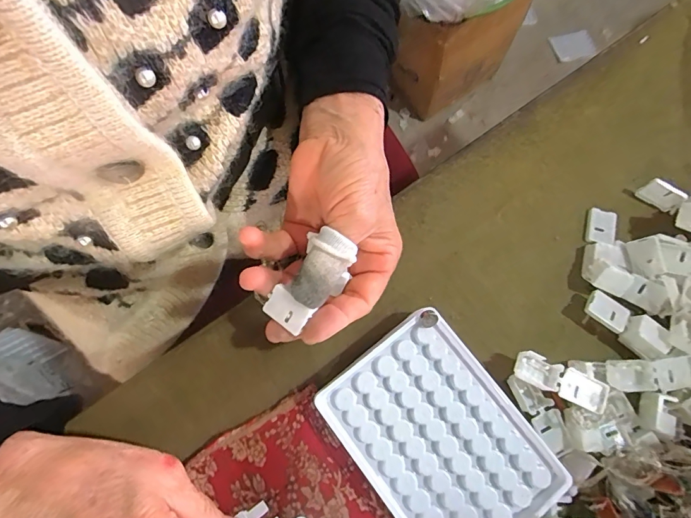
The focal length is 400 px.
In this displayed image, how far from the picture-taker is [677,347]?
26.5cm

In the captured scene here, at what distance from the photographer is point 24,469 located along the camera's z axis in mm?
192

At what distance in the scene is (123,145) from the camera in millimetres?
170

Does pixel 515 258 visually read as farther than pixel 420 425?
Yes

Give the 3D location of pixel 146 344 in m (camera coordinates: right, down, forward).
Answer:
(-0.172, 0.074, 0.346)

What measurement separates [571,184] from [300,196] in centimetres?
22.1

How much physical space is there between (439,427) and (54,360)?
65.0 centimetres

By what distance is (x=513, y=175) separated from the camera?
31.6 centimetres

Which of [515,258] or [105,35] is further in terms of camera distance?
[515,258]

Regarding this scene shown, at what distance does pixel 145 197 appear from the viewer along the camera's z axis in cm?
21.3

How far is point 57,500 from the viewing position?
18.5 centimetres

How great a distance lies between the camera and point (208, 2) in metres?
0.166

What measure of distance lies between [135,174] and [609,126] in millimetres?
353

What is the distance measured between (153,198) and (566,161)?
30.4 centimetres

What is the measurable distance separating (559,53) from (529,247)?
1182 millimetres

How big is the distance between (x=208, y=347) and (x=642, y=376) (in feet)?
0.955

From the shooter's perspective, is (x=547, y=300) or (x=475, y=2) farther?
(x=475, y=2)

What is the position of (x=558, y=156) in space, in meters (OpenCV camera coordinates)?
(0.171, -0.083, 0.323)

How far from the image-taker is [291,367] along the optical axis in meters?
0.271

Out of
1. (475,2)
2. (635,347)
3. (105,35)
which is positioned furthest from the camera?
(475,2)

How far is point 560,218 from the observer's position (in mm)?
310

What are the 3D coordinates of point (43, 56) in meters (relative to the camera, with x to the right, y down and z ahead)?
(-0.097, -0.065, 0.129)

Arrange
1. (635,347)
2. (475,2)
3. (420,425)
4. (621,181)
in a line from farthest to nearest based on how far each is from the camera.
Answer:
1. (475,2)
2. (621,181)
3. (635,347)
4. (420,425)
